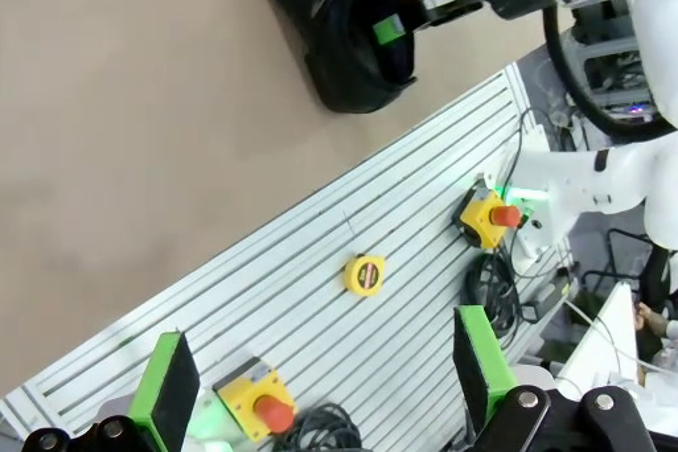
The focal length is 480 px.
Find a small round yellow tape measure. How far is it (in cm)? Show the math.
Position in the image: (365, 270)
Edge pixels: (364, 255), (364, 295)
Apparent span = 295 - 255 = 40 px
Actual span ≈ 5.8 cm
Depth = focal length · actual span / apparent span = 480 · 5.8 / 40 = 69.6 cm
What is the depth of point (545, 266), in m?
0.974
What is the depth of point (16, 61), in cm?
33.9
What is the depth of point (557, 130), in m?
2.440
